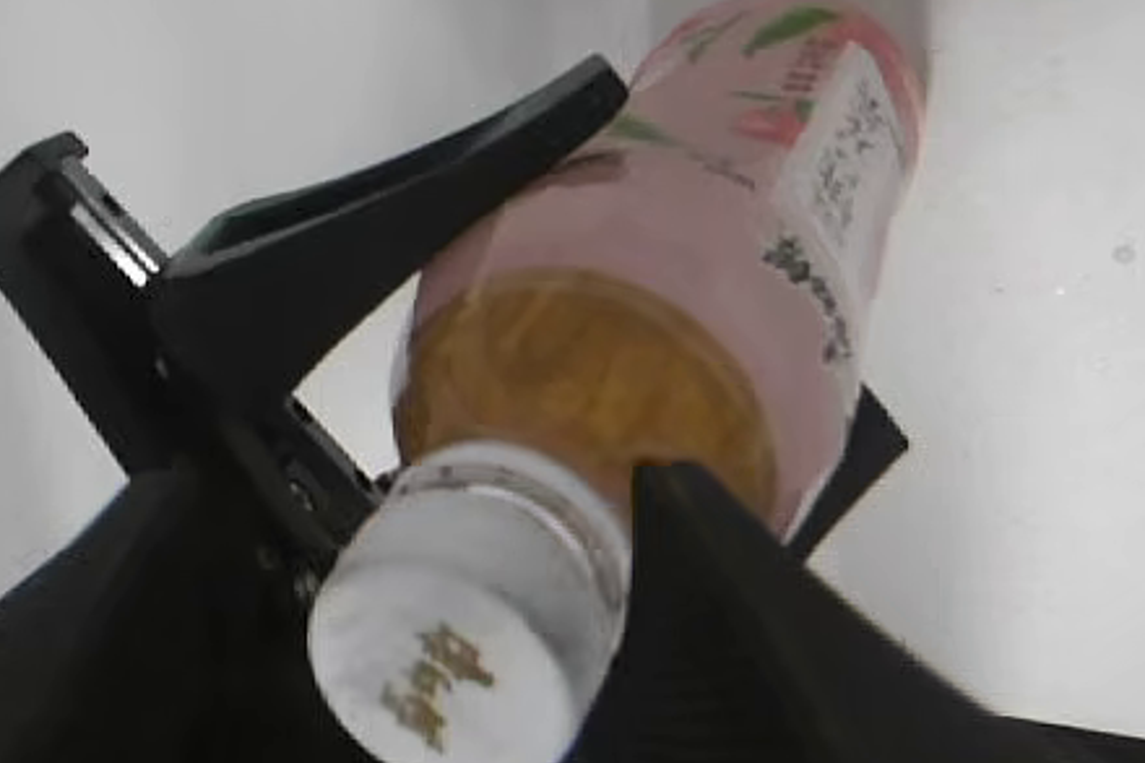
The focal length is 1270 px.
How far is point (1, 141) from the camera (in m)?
0.440
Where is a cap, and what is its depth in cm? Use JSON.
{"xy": [464, 634], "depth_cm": 13.1}
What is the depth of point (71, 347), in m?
0.196
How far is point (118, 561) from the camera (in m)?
0.096
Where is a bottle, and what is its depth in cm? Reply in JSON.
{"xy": [657, 308], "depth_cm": 16.2}
